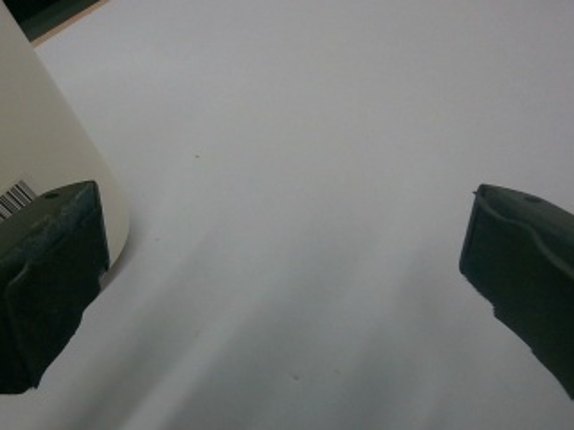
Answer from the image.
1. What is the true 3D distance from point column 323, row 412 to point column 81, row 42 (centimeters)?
39.0 cm
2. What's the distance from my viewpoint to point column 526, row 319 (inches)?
3.1 in
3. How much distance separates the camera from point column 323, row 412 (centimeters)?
11.3 cm
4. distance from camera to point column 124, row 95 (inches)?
10.5 in
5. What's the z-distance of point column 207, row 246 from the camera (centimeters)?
16.2 cm
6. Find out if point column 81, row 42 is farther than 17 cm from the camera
Yes
